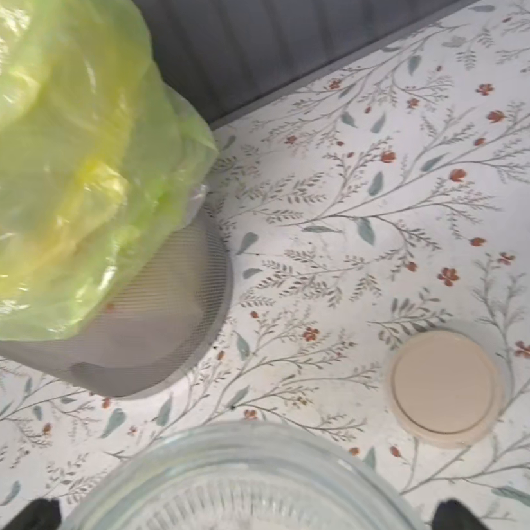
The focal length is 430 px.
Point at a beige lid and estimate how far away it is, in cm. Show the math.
Position in the image: (443, 379)
Opposite edges: (408, 430), (480, 348)
Size in the image = √((480 - 408)² + (430 - 348)²) = 109 px
Physical size ≈ 7.8 cm
Depth = focal length × physical size / size in the image = 430 × 7.8 / 109 = 30.8 cm
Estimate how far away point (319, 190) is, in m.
0.478
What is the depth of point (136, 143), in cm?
26.6
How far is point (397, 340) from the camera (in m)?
0.365
